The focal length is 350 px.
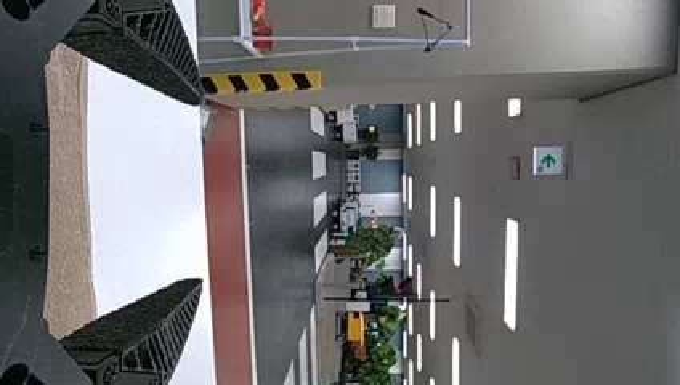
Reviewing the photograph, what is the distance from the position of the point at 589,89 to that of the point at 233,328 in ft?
10.434

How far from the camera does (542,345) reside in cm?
328.6

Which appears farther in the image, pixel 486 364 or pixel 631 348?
pixel 486 364

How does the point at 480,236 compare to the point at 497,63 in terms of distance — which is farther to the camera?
the point at 480,236

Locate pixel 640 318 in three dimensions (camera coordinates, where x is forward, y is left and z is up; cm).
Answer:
(209.5, -183.0, -77.7)

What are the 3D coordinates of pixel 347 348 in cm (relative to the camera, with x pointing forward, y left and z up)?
(949.4, -19.3, -433.3)

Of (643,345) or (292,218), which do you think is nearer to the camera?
(643,345)

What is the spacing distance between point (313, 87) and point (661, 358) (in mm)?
2521

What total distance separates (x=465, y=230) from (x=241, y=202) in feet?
13.605

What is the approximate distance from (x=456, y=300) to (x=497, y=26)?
5.664 metres

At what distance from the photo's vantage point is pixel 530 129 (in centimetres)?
348.5

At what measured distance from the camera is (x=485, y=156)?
15.991 feet

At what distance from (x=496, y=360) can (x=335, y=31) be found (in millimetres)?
4540

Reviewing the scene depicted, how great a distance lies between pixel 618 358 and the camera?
2297mm

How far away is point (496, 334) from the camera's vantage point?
4510mm

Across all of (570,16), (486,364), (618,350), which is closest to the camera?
(570,16)

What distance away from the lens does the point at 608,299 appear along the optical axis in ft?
7.801

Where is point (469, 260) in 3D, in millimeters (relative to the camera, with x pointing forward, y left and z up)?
(5710, -2124, -1149)

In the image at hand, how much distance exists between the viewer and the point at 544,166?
9.214 feet

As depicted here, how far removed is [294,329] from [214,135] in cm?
330.0

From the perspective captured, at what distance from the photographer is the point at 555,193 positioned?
9.942ft

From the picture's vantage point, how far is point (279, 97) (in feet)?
7.843

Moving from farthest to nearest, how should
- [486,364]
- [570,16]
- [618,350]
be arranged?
1. [486,364]
2. [618,350]
3. [570,16]
